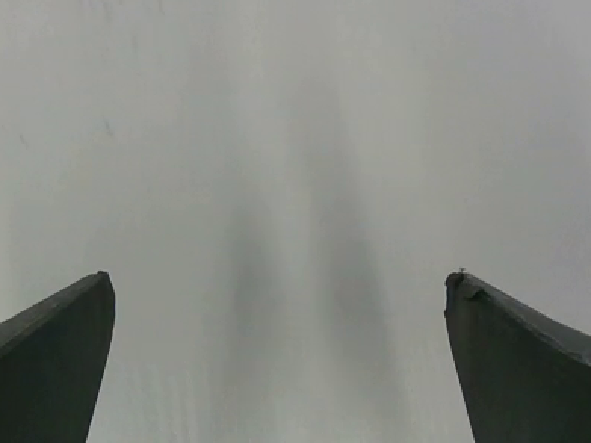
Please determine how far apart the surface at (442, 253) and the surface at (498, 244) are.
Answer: 1.0 in.
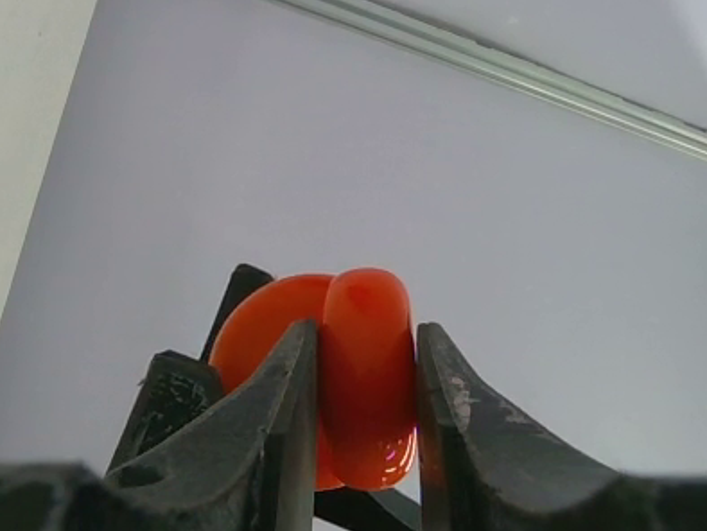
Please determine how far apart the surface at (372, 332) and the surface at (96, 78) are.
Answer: 27.6 in.
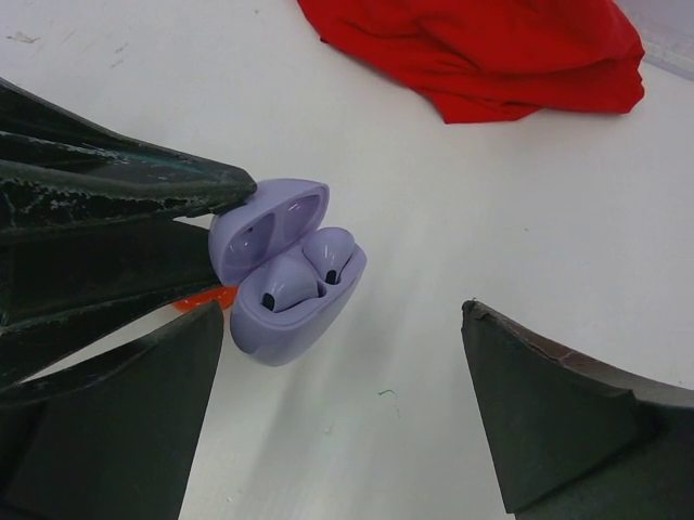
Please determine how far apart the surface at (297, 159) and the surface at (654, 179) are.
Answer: 11.4 in.
